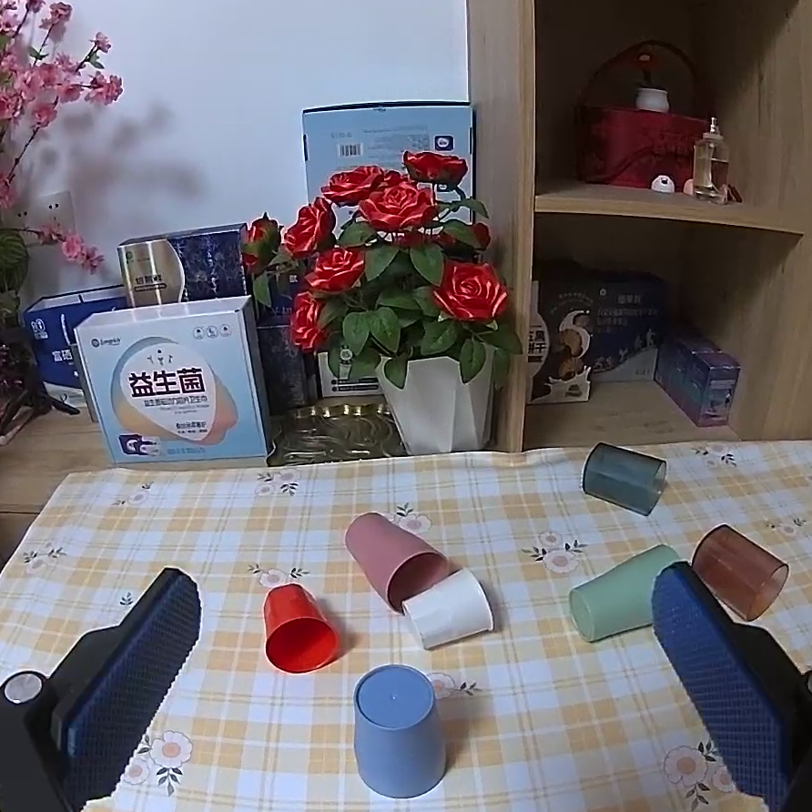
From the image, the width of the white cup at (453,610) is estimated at 7.1 centimetres.
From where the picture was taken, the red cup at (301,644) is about 49.0 centimetres away.
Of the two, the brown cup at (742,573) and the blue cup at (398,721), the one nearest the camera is the blue cup.
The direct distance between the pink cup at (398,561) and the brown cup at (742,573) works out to 34.6 centimetres.
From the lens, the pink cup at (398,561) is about 50.9 centimetres away.
